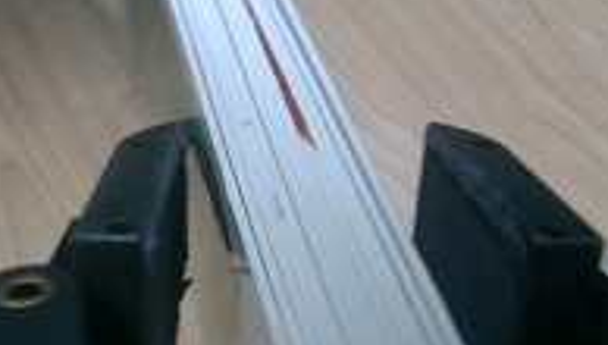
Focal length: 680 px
is the camera less than 51 centimetres away from pixel (36, 114)
yes
I want the depth gap: how far behind pixel (349, 327) is pixel (405, 86) in cm? Number only.
19.3
Compare the depth of pixel (493, 73) and pixel (584, 243); which is closer to the camera?
pixel (584, 243)
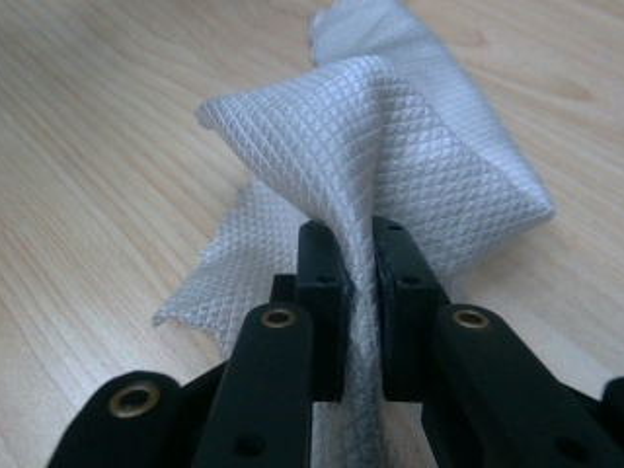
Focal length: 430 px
is the camera less than 5 centimetres away from pixel (227, 119)
no
Compare the depth of pixel (523, 96) and pixel (260, 209); which is closer to the camera?
pixel (260, 209)
